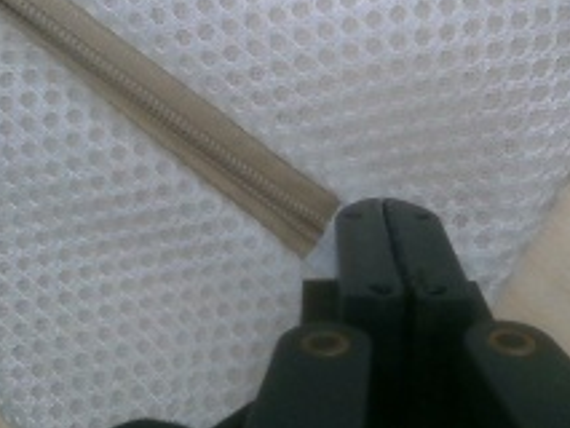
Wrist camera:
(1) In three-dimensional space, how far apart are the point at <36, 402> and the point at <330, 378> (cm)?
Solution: 6.7 centimetres.
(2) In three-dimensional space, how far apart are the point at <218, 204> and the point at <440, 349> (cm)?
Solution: 4.7 centimetres.
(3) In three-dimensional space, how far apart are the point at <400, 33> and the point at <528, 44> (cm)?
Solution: 2.4 centimetres.
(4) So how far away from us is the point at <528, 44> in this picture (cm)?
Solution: 9.9 centimetres.
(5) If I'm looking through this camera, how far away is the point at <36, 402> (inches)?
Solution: 4.0 inches.
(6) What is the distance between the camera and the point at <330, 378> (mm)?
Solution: 58 millimetres.
